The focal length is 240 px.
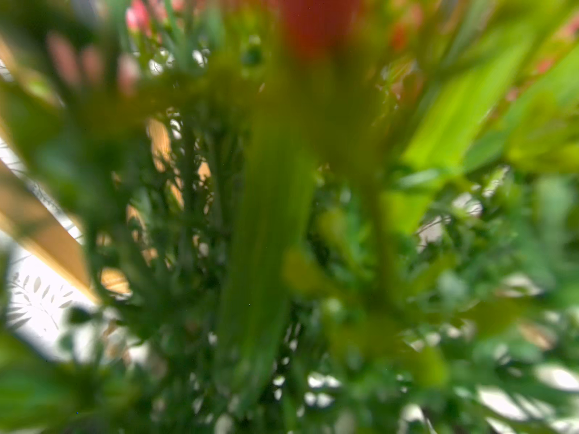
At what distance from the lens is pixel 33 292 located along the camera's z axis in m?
0.14

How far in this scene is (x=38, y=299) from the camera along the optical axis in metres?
0.14

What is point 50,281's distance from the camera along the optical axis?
145mm

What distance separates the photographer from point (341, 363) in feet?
0.14

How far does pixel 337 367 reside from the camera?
0.146 feet

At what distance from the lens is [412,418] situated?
6.7 centimetres

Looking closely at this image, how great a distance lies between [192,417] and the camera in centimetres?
7.4
